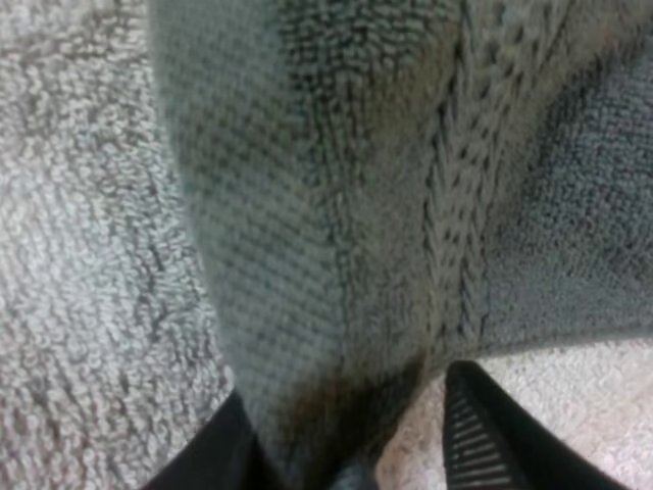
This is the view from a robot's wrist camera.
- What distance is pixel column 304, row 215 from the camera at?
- It's about 97 millimetres away.
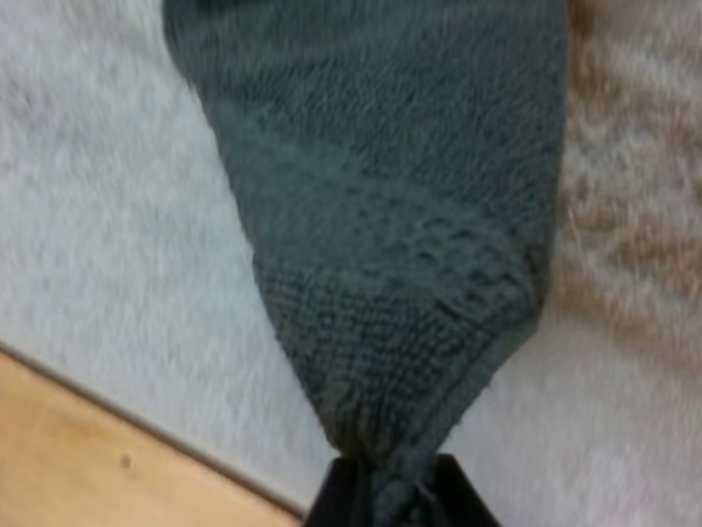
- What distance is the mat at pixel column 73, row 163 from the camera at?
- It's about 284 millimetres away.
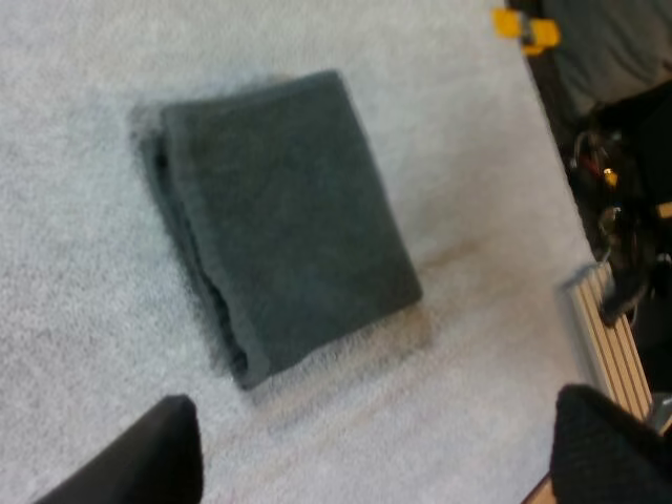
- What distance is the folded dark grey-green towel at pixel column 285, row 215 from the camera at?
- It's about 358 millimetres away.
